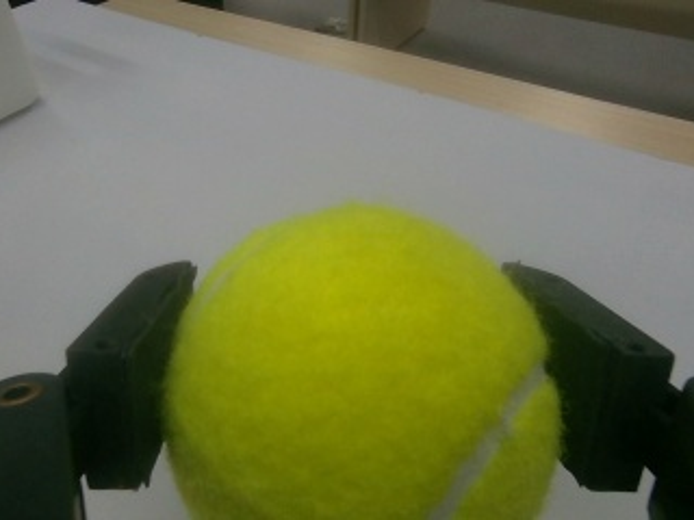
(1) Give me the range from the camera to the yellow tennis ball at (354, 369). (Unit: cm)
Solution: Its depth is about 6.5 centimeters.
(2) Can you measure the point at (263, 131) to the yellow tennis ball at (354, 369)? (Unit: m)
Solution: Close to 0.248 meters.
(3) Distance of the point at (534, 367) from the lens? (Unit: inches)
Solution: I'd say 3.0 inches.
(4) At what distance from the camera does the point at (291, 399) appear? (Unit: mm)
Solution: It's roughly 64 millimeters from the lens.
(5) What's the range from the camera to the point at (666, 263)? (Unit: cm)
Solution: The point at (666, 263) sits about 23.0 centimeters away.
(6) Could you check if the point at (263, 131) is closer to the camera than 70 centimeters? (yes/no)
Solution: Yes.
